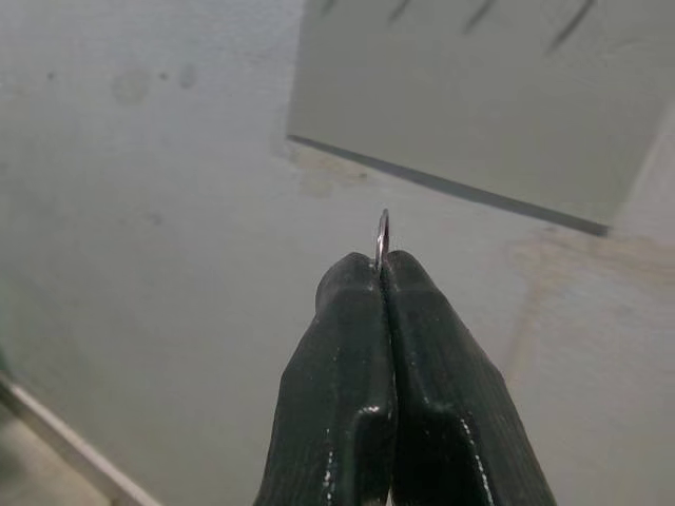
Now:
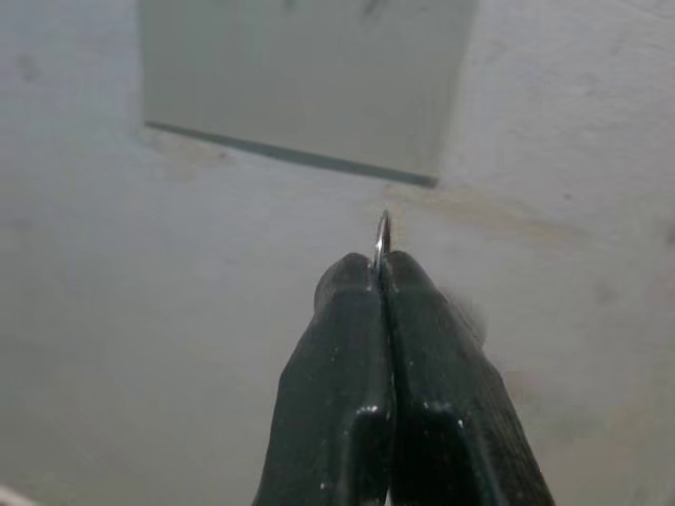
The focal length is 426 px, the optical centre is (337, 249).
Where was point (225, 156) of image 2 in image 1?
[367, 177]
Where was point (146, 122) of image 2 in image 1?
[288, 135]
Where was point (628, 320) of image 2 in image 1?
out of view
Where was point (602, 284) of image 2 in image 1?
out of view
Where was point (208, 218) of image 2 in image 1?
[337, 237]
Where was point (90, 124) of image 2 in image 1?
[234, 132]
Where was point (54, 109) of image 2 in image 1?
[202, 114]
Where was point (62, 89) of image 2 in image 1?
[214, 96]
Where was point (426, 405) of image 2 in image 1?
on the gripper
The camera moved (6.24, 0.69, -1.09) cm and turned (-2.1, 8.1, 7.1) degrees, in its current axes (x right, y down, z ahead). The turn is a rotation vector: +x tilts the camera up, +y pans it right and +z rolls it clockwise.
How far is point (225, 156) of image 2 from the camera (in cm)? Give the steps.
In image 1: (367, 177)
Lens distortion: small
With the camera's turn undone = (367, 177) rotated by (2.1, -8.1, -7.1) degrees = (297, 161)
Shift in x = 297 - 225 = 72 px
Pixels from centre = 297 - 337 = -40 px
Depth = (focal length · move right - pixels from centre · move ahead) / shift = (426 · 6.24 - (-40) · (-1.09)) / 72 = (2658.24 - 43.6) / 72 = 2614.64 / 72 = 36.3 cm
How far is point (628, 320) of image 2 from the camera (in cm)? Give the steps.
In image 1: out of view, so can't triangulate
Estimated depth ≈ 30.6 cm
